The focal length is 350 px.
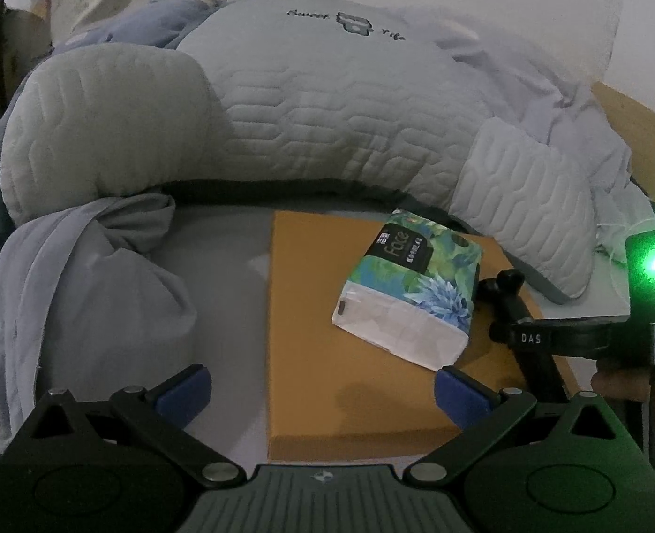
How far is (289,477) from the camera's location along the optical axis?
5.8cm

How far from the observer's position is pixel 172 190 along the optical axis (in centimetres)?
37.5

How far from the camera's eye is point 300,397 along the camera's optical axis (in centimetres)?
21.5

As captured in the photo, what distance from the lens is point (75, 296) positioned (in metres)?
0.160

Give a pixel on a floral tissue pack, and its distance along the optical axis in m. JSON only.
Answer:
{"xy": [409, 289], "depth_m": 0.233}

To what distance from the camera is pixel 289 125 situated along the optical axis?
0.348 m

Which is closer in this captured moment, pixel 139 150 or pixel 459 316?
pixel 459 316

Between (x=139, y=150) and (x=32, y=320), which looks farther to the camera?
(x=139, y=150)

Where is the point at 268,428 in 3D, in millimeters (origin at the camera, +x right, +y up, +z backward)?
(-38, -104, -208)

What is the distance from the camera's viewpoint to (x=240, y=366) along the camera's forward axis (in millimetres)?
272

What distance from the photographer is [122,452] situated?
0.188ft

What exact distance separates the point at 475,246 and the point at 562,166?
0.693 feet

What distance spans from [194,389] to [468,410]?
0.316 ft

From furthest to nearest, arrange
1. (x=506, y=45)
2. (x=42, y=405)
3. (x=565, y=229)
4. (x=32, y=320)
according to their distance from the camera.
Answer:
(x=506, y=45) → (x=565, y=229) → (x=32, y=320) → (x=42, y=405)

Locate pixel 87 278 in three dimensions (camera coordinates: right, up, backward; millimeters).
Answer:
(-142, -5, -172)

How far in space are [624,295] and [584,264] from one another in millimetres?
261

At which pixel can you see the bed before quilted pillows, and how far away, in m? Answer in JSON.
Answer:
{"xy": [316, 120], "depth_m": 0.350}

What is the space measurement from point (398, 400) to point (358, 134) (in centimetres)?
27.6

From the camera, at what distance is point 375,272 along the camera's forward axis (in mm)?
243
